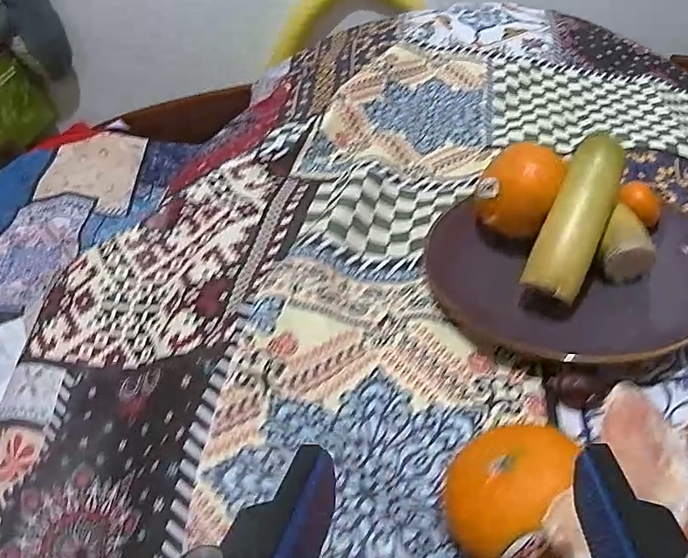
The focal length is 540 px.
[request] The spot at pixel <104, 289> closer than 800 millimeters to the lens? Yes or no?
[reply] yes
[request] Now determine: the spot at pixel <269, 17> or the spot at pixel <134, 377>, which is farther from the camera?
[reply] The spot at pixel <269, 17> sits farther back.
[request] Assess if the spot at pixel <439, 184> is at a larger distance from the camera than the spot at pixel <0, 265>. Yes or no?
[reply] no
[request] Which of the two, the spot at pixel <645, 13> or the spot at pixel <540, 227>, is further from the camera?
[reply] My answer is the spot at pixel <645, 13>.
